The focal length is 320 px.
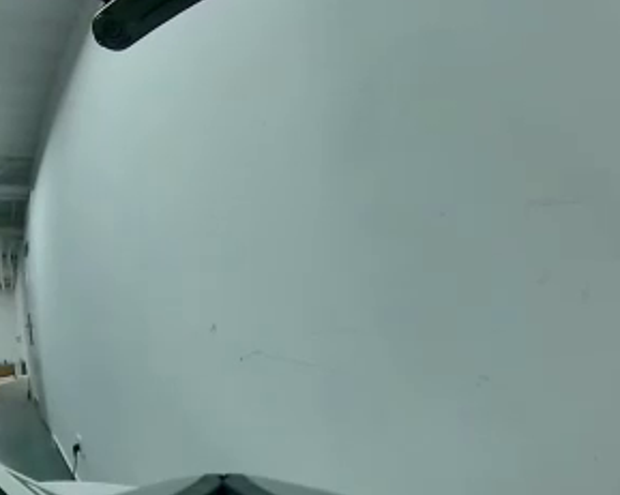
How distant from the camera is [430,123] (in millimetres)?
239

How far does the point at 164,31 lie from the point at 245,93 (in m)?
0.329

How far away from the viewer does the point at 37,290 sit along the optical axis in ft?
5.041

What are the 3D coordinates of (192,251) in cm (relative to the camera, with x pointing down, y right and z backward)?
(0.3, -15.5, -41.4)

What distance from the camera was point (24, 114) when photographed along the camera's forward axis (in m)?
1.506

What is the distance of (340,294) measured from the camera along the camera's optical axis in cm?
27.2

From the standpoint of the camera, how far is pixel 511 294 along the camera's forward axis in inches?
7.81

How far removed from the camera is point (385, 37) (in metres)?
0.264

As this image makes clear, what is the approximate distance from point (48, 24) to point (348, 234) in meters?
1.832

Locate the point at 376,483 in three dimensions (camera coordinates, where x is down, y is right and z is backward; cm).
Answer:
(18.6, 6.3, -22.8)

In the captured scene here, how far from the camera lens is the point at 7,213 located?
220.7cm

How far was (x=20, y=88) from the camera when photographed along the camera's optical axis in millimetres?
1340

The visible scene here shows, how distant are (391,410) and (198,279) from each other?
27.9cm

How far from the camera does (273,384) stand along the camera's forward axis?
1.004ft

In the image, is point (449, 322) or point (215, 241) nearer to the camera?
point (449, 322)

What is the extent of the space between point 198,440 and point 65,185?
1088 millimetres

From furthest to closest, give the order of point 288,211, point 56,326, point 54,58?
point 54,58, point 56,326, point 288,211

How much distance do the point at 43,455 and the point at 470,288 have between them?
2.617 m

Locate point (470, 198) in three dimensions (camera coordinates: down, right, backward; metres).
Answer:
(-0.034, 0.107, -0.220)

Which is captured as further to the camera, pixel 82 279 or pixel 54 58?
pixel 54 58

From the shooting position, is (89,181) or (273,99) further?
(89,181)

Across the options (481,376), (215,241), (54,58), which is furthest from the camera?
(54,58)

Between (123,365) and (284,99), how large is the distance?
0.583 meters
